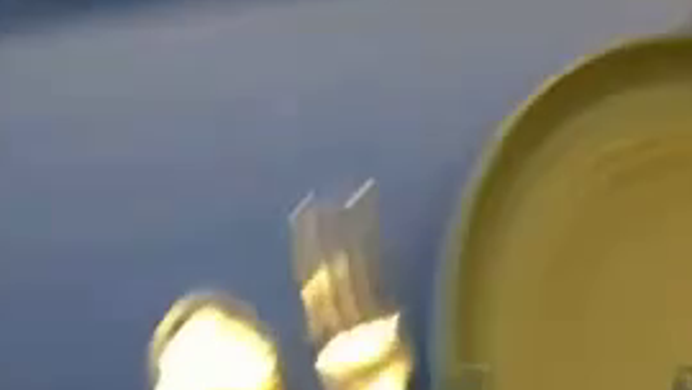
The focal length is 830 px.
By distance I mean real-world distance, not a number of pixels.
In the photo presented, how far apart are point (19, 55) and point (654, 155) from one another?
22.8 cm

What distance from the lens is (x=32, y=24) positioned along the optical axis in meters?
0.32

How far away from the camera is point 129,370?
27.5 centimetres

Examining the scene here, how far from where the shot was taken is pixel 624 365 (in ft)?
0.91

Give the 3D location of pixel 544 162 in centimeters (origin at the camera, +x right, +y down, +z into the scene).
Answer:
(7.0, -1.2, 28.7)

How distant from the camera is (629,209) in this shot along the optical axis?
0.30 m

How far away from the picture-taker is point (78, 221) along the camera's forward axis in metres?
0.29

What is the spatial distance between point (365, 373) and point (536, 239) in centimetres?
7.5

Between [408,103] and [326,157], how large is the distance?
0.04m

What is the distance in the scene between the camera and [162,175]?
0.30 metres

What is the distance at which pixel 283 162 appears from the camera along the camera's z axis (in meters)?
0.31

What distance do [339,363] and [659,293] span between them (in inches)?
4.80

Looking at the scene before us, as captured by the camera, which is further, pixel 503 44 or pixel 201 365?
pixel 503 44

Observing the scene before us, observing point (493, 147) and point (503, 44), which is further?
point (503, 44)

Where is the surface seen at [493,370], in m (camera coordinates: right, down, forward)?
(0.047, 0.056, 0.257)

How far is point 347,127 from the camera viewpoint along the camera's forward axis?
1.060ft

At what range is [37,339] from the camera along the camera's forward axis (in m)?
0.28

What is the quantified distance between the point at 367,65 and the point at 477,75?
0.149 feet

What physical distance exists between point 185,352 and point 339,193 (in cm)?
8.0

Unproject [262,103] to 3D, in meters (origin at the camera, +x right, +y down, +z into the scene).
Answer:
(-0.029, -0.033, 0.322)
